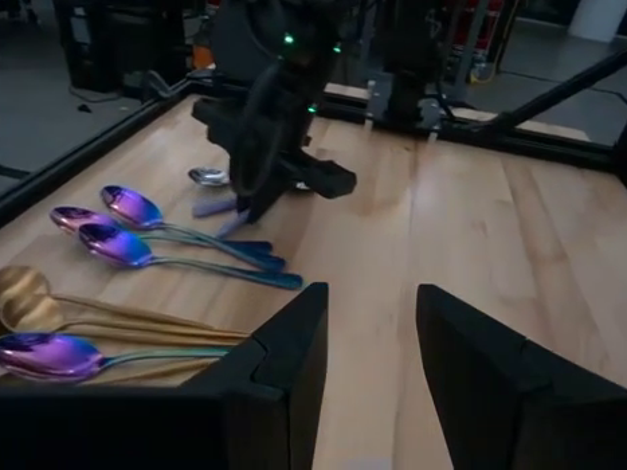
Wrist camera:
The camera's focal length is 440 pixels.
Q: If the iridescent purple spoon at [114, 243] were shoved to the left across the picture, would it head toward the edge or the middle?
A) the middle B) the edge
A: B
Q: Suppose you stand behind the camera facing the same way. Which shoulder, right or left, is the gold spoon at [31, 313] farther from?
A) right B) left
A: A
